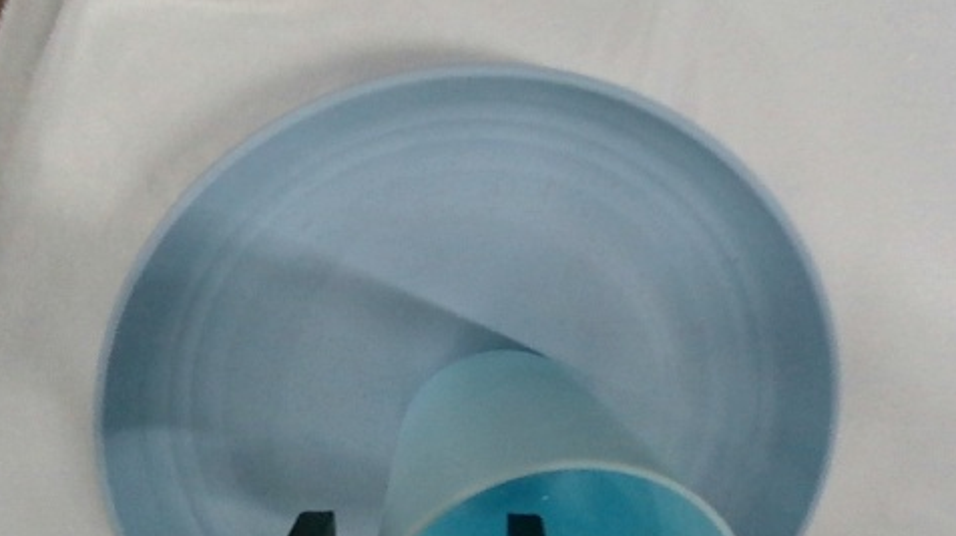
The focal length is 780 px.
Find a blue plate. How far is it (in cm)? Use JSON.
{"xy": [426, 219], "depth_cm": 20.3}
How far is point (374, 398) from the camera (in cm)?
21.5
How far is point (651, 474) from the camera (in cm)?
14.2
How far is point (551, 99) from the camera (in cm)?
19.9
